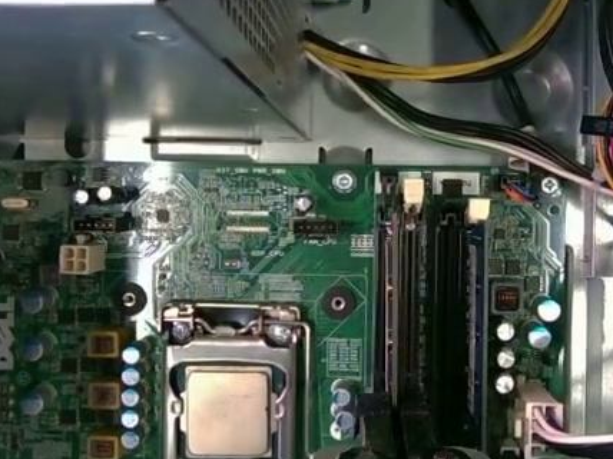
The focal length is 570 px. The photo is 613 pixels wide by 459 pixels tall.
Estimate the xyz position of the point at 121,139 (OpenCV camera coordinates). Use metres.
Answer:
(-0.068, -0.034, 0.215)

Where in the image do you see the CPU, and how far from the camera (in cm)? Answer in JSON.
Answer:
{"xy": [227, 412], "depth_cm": 20.4}

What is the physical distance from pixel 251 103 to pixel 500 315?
116 mm

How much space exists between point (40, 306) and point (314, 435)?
0.344 ft

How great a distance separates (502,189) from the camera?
0.190m

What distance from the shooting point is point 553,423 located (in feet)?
0.574

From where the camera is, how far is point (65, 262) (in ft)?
0.659

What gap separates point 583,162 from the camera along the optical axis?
7.63 inches

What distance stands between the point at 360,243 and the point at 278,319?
0.039m

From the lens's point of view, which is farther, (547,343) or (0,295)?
(0,295)

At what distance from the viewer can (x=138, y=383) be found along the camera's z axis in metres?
0.208

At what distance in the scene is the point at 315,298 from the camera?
0.667ft

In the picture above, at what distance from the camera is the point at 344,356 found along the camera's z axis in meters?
0.203

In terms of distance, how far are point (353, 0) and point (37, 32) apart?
0.154 meters

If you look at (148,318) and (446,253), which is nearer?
(446,253)

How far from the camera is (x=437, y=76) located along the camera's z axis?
0.173 metres

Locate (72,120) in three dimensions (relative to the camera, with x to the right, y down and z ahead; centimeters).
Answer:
(-6.8, -3.2, 16.9)

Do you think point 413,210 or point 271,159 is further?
point 271,159
